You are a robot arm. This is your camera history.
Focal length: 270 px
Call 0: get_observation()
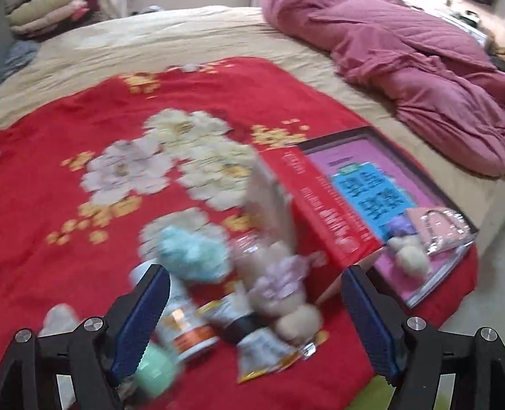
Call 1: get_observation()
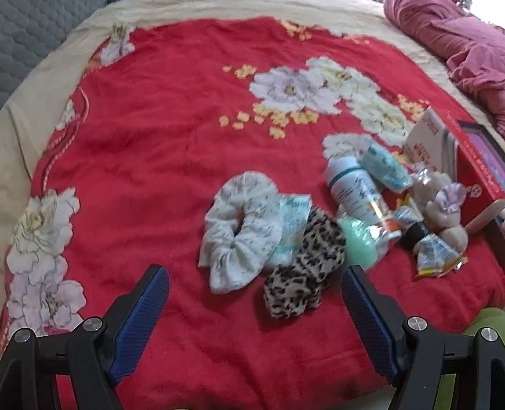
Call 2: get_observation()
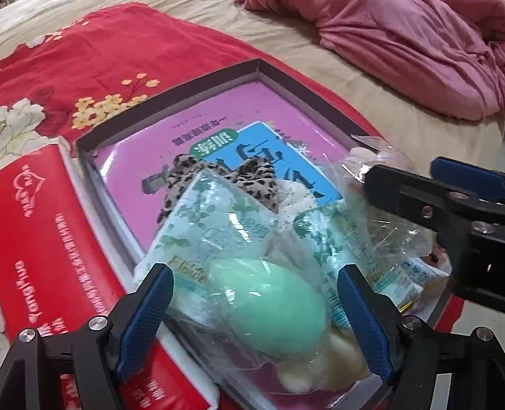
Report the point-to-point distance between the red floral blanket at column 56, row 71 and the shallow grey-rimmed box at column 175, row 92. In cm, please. ~26.0 centimetres
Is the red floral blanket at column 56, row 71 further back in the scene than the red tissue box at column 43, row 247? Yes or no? yes
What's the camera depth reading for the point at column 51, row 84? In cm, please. ~28.9 centimetres
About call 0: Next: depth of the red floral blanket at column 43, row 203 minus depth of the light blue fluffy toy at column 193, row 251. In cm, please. ~6.8 centimetres
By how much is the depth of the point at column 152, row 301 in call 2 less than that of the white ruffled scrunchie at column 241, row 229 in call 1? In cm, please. 13.9 centimetres
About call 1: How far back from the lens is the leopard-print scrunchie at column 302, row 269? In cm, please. ~21.0 centimetres
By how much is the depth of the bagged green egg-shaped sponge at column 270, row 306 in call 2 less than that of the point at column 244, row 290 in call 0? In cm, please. 17.2 centimetres
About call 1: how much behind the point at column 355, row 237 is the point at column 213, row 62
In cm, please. ~24.6 centimetres
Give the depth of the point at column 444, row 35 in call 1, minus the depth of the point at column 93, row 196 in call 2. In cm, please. 53.5 centimetres
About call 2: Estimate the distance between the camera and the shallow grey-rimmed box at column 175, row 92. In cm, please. ~24.9 centimetres
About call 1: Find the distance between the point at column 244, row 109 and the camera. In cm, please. ~39.0 centimetres
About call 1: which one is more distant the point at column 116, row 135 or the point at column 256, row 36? the point at column 256, row 36
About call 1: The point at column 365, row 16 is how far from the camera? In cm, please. ~97.8 centimetres
